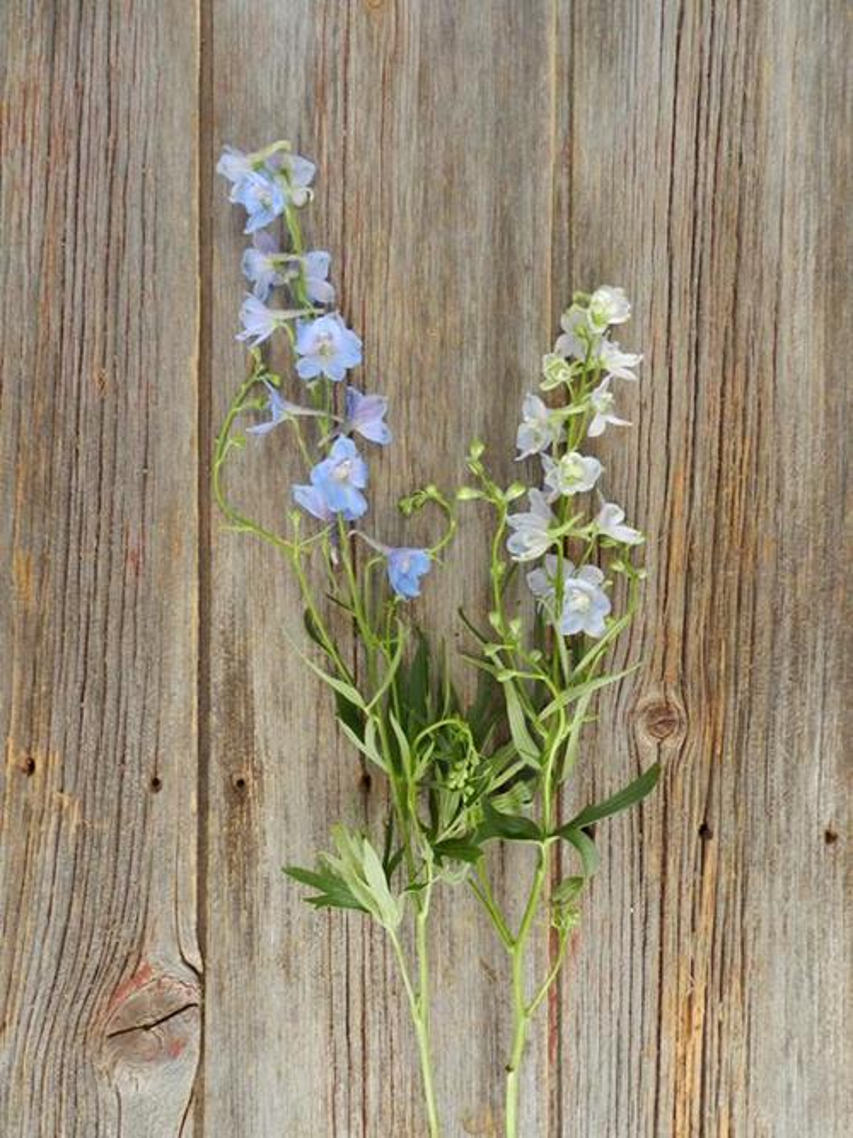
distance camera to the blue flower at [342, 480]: 103 centimetres
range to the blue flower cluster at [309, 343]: 103 centimetres
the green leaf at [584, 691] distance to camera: 102 centimetres
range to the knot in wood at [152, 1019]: 108 centimetres
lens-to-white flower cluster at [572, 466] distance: 103 centimetres
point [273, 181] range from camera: 104 centimetres
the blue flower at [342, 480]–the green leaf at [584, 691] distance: 17 centimetres
